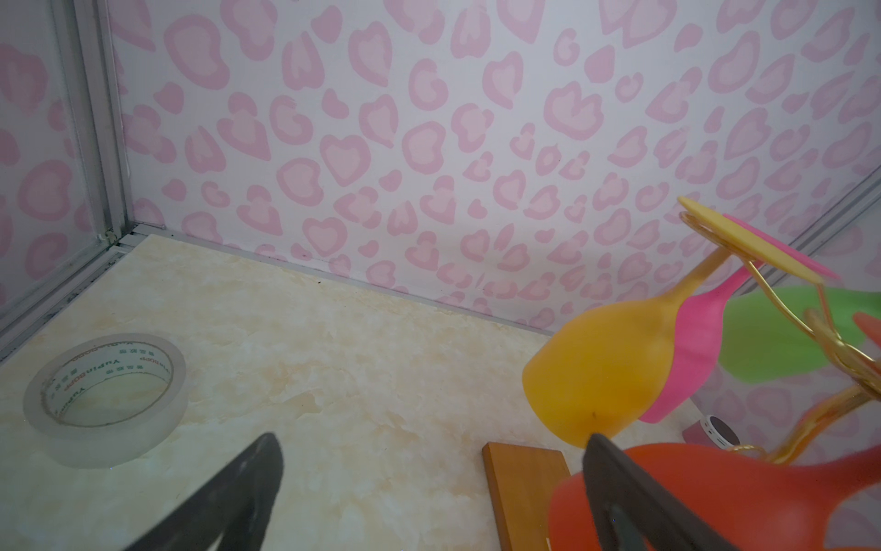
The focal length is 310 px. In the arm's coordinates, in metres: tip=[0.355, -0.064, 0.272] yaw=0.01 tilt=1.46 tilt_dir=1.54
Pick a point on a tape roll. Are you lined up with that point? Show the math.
Tape roll: at (99, 442)
Where the gripper would land, going straight down: below the image
Gap right in the image ~ -0.181 m
Gap up in the image ~ 0.087 m
Image right, in the arm's axes = (cos(yaw), sin(yaw)) = (cos(0.01), sin(0.01)) = (1.000, 0.010)
Image up, in the arm's axes = (-sin(yaw), cos(yaw)) = (-0.010, 1.000)
Move = gap right * image right + gap up * image up = -0.181 * (1.000, 0.010) + 0.087 * (-0.010, 1.000) = (-0.182, 0.085) m
New position = tip + move = (0.355, -0.064) + (-0.182, 0.085) = (0.173, 0.021) m
Distance to move = sqrt((-0.182)**2 + 0.085**2) = 0.201 m
Lined up (within 0.02 m)? 0.201 >= 0.02, so no
